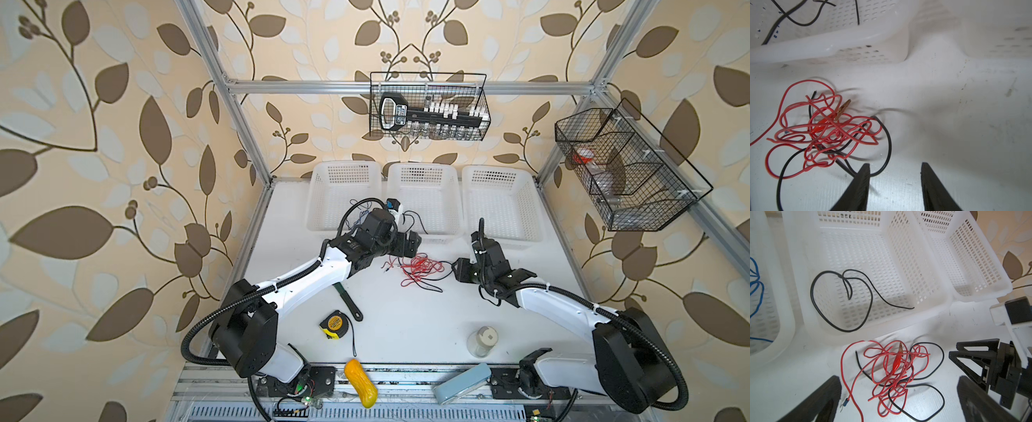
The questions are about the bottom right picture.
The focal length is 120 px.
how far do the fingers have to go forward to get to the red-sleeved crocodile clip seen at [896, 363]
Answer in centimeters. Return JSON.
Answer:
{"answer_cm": 11.5}
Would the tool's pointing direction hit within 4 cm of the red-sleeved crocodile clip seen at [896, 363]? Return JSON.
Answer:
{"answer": false}
